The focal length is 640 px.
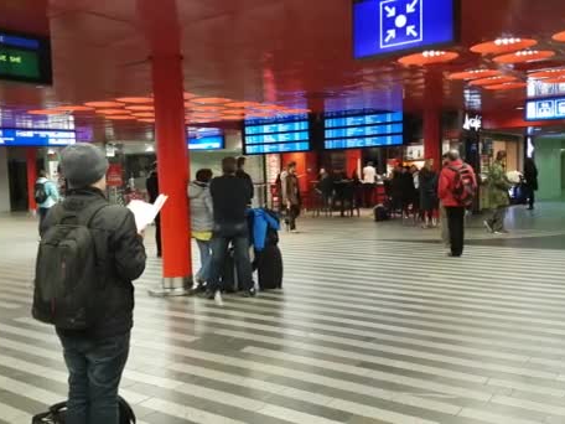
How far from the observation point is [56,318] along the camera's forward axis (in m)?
2.55

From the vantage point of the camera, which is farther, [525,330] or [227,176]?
[227,176]

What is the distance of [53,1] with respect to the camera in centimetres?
602

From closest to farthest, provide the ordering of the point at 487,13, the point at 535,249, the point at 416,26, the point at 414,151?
the point at 416,26
the point at 487,13
the point at 535,249
the point at 414,151

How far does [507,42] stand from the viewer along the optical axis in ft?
28.0

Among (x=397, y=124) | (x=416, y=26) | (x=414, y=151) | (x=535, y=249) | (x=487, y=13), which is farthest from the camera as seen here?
(x=414, y=151)

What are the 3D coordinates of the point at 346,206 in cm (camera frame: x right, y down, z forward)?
(221, -19, 2218)

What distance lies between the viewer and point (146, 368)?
4.85m

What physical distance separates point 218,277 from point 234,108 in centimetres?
998

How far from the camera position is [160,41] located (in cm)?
766

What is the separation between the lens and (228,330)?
593cm

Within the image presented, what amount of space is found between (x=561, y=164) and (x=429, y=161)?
2153cm

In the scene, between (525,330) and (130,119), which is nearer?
(525,330)

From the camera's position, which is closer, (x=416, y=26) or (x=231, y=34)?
(x=416, y=26)

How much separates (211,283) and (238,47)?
3.25 metres

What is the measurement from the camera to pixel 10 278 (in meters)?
9.52

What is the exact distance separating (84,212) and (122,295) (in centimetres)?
38

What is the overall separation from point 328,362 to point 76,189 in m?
2.73

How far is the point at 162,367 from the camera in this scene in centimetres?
487

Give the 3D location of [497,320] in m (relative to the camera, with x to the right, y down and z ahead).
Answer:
(2.03, 1.03, 6.07)

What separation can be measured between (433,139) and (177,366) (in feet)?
43.4

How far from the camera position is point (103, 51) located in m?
8.57

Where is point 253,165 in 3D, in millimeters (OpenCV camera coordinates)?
(-1456, -2323, 32097)
